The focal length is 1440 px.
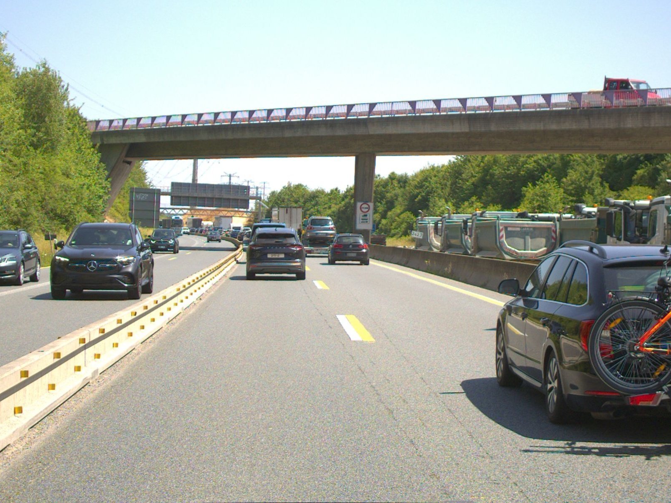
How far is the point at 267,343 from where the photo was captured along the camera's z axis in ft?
61.9

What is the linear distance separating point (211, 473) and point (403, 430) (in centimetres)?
245

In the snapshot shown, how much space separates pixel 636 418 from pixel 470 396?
3.64 meters

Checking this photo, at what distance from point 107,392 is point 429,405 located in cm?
302

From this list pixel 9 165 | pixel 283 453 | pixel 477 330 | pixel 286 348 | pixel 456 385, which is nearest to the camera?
pixel 283 453

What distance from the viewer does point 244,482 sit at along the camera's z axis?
8652mm

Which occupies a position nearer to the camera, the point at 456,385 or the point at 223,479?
the point at 223,479

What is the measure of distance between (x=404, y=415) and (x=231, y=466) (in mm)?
2964

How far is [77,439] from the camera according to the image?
1029 centimetres

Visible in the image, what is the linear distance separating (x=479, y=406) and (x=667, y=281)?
3.15m

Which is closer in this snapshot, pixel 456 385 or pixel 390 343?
pixel 456 385

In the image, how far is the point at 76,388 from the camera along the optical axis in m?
12.4

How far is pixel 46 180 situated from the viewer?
70.3 metres

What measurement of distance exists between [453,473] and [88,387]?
4984mm

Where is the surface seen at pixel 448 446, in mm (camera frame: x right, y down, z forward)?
(802, 1366, 10165)

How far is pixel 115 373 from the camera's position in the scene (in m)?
14.8

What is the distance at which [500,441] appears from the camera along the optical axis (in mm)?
10454

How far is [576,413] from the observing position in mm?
10891

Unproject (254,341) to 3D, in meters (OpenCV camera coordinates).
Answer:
(-1.09, 1.21, 19.32)

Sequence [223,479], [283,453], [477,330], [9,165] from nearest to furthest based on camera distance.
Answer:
[223,479]
[283,453]
[477,330]
[9,165]

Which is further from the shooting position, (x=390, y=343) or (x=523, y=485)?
(x=390, y=343)

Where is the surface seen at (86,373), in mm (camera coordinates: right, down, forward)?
(-2262, 1100, 13020)

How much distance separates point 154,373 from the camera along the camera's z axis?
14994mm
